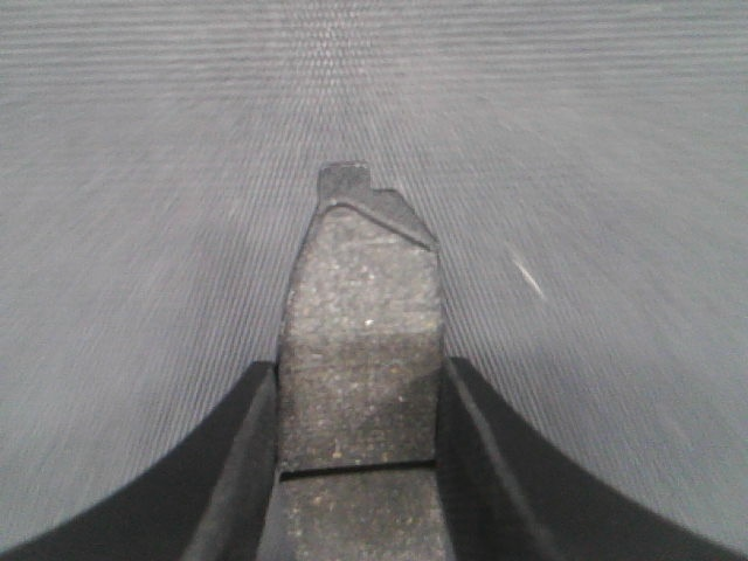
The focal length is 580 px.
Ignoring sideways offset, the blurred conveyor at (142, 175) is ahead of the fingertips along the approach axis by 2.0 inches.
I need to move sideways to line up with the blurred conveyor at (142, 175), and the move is 2.3 inches left.
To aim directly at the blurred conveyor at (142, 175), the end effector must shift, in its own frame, up.
